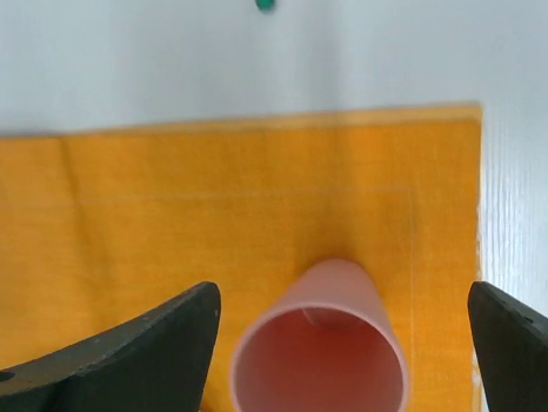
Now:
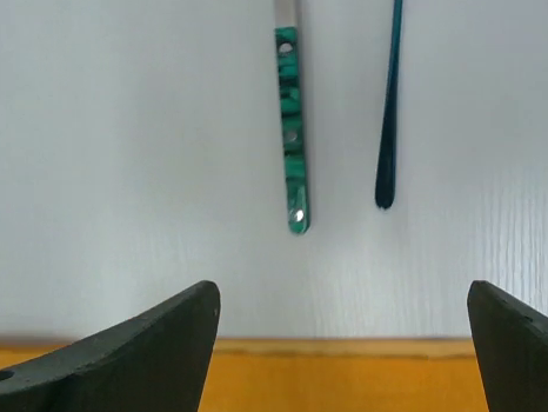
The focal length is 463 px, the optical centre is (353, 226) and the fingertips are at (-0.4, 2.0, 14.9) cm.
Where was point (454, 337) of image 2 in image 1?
[408, 104]
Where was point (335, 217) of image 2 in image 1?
out of view
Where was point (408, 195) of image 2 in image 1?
out of view
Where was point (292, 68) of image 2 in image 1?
out of view
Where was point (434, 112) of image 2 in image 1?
out of view
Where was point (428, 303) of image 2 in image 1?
[383, 75]
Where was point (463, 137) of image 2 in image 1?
out of view
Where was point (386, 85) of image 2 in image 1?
out of view
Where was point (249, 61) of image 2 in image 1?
out of view
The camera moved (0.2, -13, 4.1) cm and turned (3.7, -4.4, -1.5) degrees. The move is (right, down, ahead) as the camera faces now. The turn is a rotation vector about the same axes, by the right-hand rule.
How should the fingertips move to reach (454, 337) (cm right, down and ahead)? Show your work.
In image 1: (408, 104)
Lens distortion: small
Without the rotation = (408, 104) rotated by (-3.7, 4.4, 1.5) degrees = (446, 136)
Parallax in y = 136 − 337 = -201 px
Pixels from centre = 136 − 226 = -90 px
Depth = (focal length × move down − pixels from centre × move ahead) ÷ parallax = (463 × (-13) − (-90) × 4.1) ÷ (-201) = (-6019 − (-369)) ÷ (-201) = -5650 ÷ (-201) = 28.1 cm
Right of the camera = (x − centre x) × depth ÷ focal length = (454 − 353) × 28.1 ÷ 463 = 6.1 cm
Down from the camera = (y − centre y) × depth ÷ focal length = (337 − 226) × 28.1 ÷ 463 = 6.7 cm
Offset = (right, down, depth) − fingertips = (6.1, 6.7, 28.1) − (-0.4, 2.0, 14.9) = (6.5, 4.7, 13.2) cm
Between the fingers? no
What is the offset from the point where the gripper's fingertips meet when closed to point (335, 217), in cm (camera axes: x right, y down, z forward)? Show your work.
In image 1: out of view, so can't triangulate
Depth ≈ 27.9 cm
Right of the camera = (x − centre x) × depth ÷ focal length = (335 − 353) × 27.9 ÷ 463 = -1.1 cm
Down from the camera = (y − centre y) × depth ÷ focal length = (217 − 226) × 27.9 ÷ 463 = -0.5 cm
Offset = (right, down, depth) − fingertips = (-1.1, -0.5, 27.9) − (-0.4, 2.0, 14.9) = (-0.7, -2.5, 13.0) cm
Between the fingers? no
